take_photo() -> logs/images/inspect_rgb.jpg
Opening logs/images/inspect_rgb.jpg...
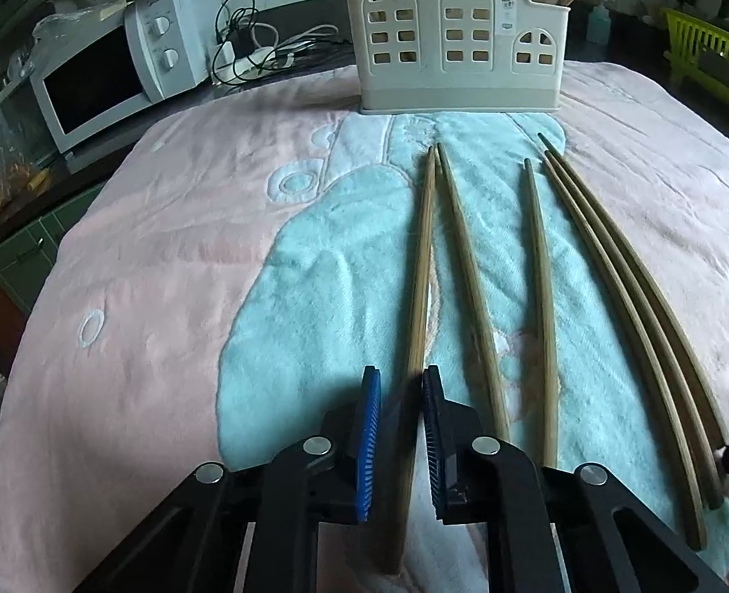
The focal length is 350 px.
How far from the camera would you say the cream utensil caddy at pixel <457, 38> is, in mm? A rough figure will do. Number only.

226

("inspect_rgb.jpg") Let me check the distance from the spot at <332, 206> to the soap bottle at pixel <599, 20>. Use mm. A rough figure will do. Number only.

1037

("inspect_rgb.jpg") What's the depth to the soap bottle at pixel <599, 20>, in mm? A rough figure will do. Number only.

585

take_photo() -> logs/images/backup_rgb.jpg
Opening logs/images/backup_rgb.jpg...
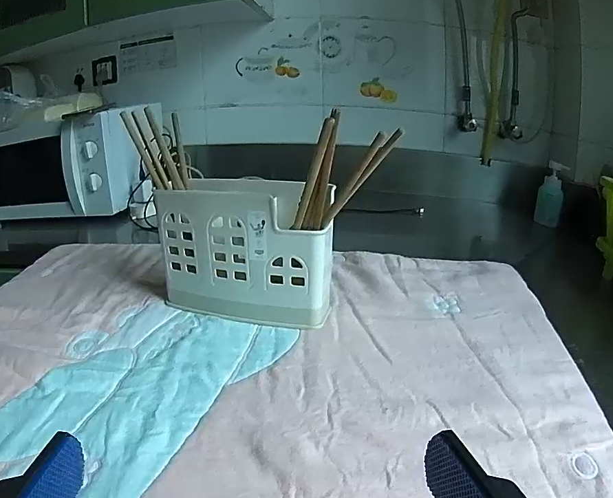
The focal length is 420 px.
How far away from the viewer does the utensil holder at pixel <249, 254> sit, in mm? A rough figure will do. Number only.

430

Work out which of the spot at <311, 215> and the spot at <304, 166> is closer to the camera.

spot at <311, 215>

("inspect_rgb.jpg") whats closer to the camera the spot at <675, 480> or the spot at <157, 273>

spot at <675, 480>

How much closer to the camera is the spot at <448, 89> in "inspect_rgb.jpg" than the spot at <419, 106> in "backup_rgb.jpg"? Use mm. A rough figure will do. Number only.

817

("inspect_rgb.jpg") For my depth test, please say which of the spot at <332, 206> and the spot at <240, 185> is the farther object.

spot at <240, 185>

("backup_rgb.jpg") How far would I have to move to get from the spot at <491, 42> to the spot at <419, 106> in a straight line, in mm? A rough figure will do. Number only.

289

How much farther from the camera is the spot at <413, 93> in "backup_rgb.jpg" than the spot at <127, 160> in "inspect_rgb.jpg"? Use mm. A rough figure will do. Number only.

722

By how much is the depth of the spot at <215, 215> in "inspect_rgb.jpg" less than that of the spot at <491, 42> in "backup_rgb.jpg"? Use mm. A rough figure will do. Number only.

756

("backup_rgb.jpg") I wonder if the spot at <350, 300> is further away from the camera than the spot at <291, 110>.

No.

